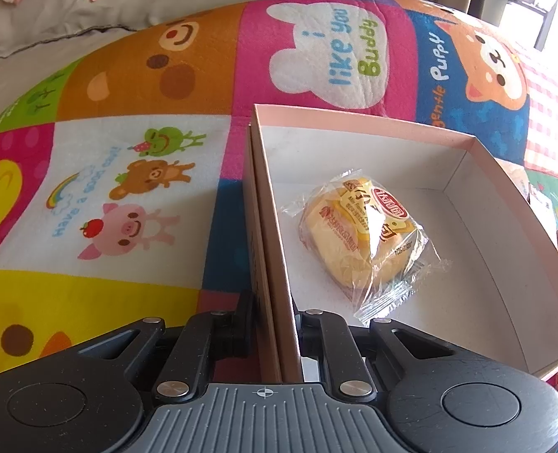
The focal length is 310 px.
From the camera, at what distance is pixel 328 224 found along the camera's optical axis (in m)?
0.179

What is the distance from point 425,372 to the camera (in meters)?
0.064

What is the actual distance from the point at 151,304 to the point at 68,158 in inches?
8.46

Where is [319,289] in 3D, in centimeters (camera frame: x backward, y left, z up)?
(-17.0, -2.3, -3.5)

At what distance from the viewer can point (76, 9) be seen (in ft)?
2.075

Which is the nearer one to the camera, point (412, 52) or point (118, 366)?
point (118, 366)

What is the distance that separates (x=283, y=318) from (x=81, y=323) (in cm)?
12.2

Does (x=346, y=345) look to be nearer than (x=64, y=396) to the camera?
No

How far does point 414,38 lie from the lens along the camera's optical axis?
0.287 metres

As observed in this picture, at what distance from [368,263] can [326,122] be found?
98 millimetres

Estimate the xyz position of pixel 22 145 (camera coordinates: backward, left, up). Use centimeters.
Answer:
(-25.6, 29.3, 9.4)

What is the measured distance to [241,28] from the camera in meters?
0.273

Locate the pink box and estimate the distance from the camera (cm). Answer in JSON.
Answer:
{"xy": [367, 120], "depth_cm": 20.3}

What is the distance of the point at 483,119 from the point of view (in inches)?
12.25

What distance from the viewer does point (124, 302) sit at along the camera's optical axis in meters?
0.157

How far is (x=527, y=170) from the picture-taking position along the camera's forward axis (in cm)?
33.2

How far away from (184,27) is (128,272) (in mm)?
267

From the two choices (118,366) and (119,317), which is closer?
(118,366)
